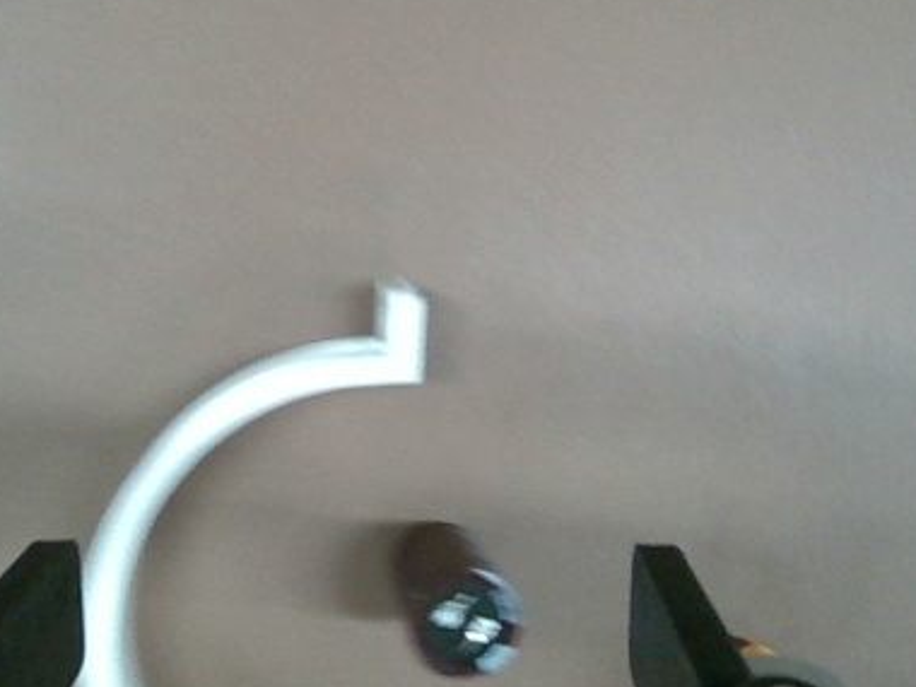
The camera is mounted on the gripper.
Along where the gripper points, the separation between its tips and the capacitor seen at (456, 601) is 6.9 centimeters.
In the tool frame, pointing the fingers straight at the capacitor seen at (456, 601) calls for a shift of 2.1 centimeters right and 3.4 centimeters down.
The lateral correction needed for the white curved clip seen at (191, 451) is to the left.
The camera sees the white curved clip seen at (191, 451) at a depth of 25.7 centimeters.
